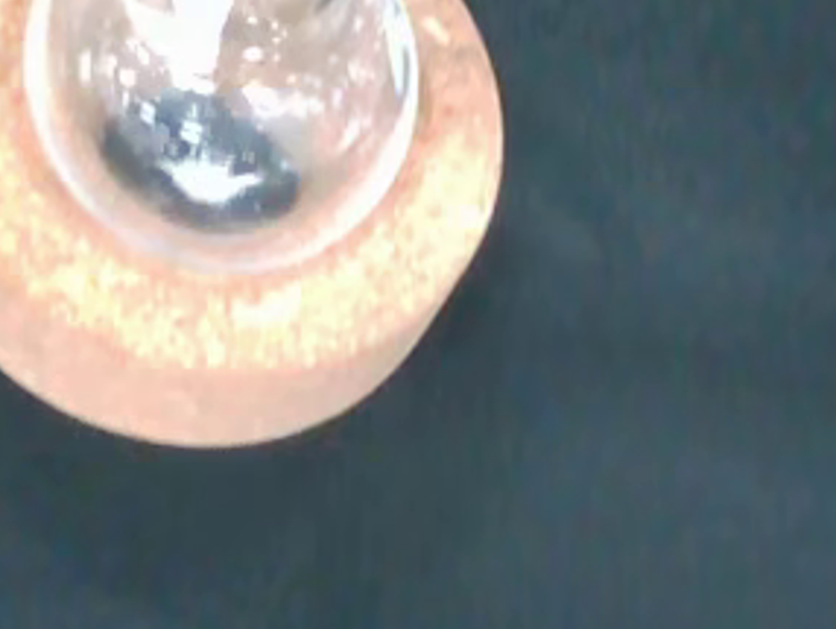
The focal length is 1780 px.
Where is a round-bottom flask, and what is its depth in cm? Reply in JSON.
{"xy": [217, 27], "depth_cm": 21.2}
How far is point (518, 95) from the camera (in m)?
0.282
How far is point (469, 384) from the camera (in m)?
0.265
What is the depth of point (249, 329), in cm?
22.9
